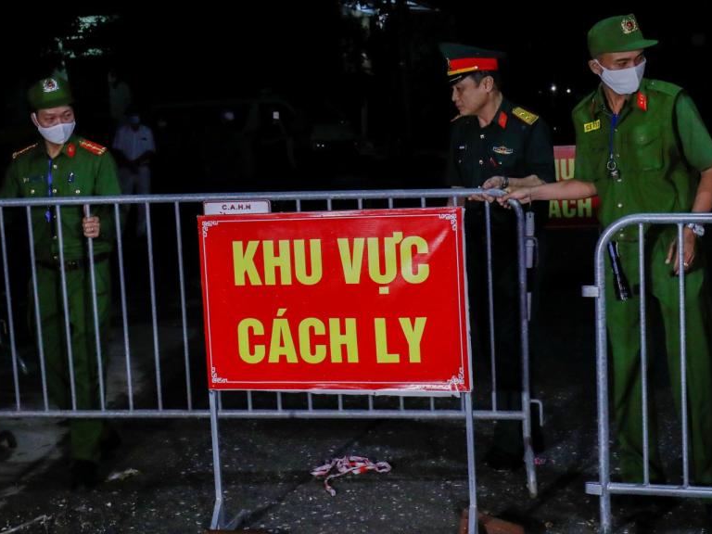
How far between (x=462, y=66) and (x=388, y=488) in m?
2.08

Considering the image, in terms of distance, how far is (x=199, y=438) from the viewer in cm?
680

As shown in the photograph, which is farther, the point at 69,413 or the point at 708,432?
the point at 69,413

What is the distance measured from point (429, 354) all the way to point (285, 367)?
0.65 metres

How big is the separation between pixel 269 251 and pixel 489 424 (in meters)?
2.17

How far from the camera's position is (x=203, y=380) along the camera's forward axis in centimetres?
818

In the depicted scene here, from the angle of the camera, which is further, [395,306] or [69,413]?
[69,413]

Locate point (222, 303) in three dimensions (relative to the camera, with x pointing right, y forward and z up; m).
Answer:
(-0.58, 5.32, -0.16)

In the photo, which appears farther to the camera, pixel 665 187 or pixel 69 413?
pixel 69 413

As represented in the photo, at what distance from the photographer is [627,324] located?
5.32 meters

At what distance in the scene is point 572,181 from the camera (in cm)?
548

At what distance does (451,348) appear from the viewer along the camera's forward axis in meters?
5.08

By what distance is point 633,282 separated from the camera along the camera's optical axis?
527 cm

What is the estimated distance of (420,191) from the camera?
19.0 feet

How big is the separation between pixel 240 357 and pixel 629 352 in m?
1.71

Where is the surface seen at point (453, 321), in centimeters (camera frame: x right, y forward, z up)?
(41, 506, -23)

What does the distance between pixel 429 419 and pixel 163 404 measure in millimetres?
1770

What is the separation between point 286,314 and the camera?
17.3 ft

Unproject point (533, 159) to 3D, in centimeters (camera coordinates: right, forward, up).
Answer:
(87, 596, 52)

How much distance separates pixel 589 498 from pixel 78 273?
2794 millimetres

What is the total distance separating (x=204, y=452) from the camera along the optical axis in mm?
6533
